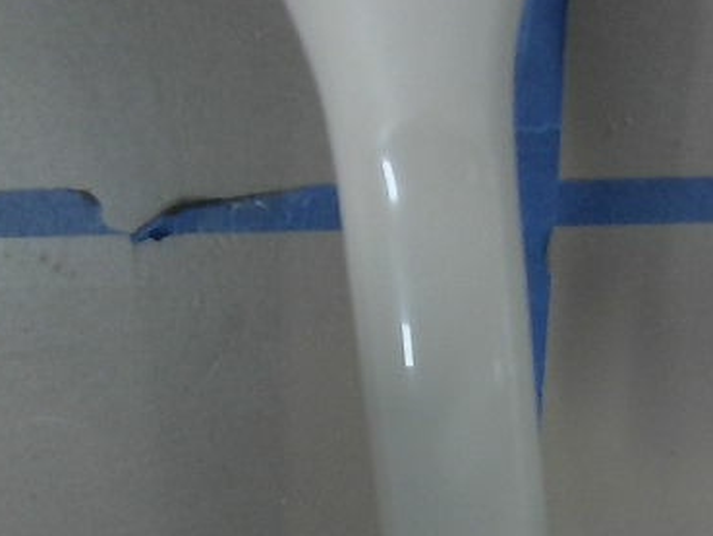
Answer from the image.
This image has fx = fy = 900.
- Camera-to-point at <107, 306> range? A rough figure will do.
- about 192 mm
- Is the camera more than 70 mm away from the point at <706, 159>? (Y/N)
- Y
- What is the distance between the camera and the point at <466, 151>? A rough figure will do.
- about 115 mm
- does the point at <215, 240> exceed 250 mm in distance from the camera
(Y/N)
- N
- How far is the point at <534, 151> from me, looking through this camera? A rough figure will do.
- about 170 mm
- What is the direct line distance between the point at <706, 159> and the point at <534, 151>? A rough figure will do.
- about 34 mm
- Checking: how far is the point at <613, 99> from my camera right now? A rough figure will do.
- about 165 mm
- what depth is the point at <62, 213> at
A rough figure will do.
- about 183 mm
